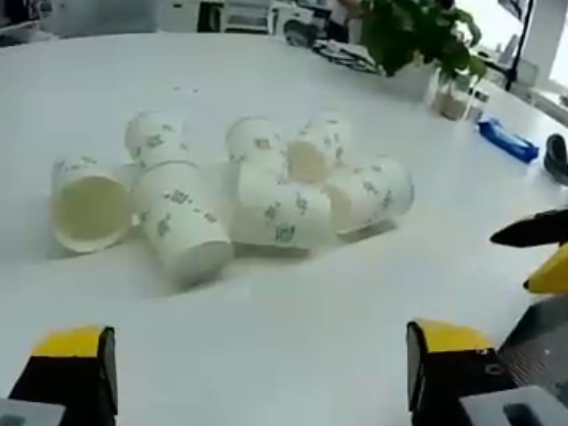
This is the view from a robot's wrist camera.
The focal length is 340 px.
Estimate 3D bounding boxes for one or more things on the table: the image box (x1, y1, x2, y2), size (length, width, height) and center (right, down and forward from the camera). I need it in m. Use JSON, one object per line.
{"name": "white paper cup", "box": [132, 162, 234, 285], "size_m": [0.090, 0.051, 0.068], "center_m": [-0.085, 0.017, 0.262]}

